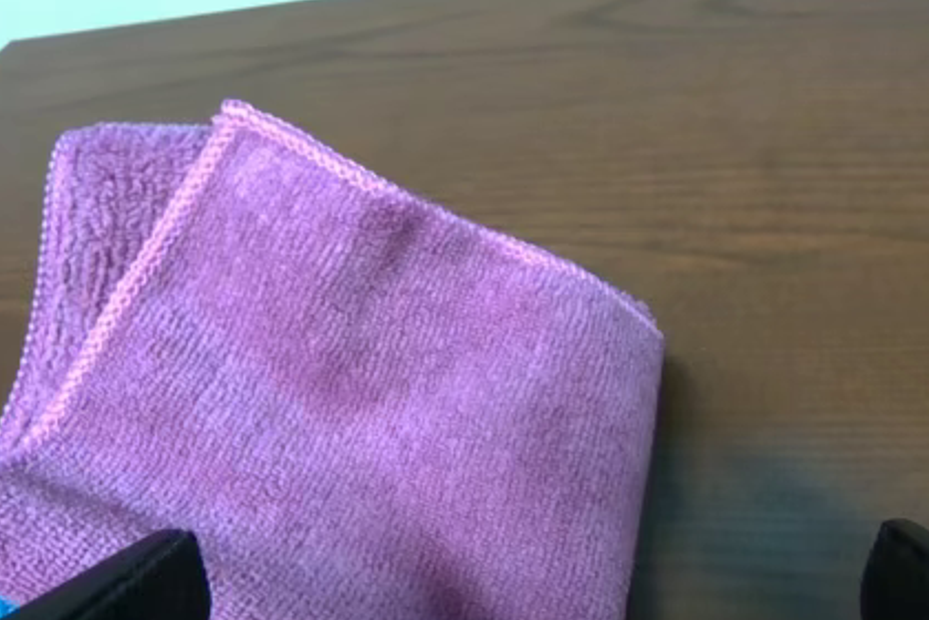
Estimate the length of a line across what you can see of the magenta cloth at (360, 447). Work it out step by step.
Actual span ≈ 15.5 cm
Endpoints: (34, 314), (630, 557)
Span in pixels = √((630 − 34)² + (557 − 314)²) = 644 px
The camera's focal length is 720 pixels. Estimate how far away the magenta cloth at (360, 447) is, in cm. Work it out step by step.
Depth = focal length × actual span / span in pixels = 720 × 15.5 / 644 = 17.3 cm
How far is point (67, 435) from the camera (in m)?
0.161
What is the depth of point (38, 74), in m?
0.585
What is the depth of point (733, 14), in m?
0.462
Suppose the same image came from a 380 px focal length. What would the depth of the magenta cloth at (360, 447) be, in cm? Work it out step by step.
Depth = focal length × actual span / span in pixels = 380 × 15.5 / 644 = 9.1 cm
